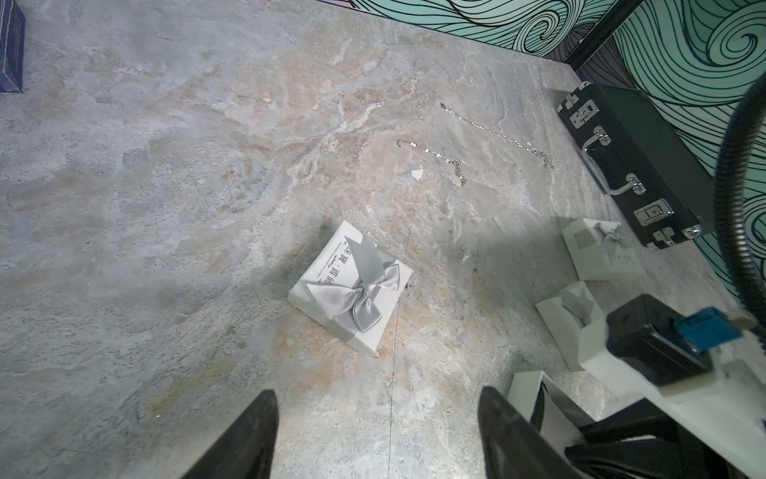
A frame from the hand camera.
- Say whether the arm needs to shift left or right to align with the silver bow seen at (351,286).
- left
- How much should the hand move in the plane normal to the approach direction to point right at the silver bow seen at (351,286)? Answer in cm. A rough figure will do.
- 2 cm to the left; 3 cm down
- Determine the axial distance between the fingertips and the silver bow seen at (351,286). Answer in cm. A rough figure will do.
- 11 cm
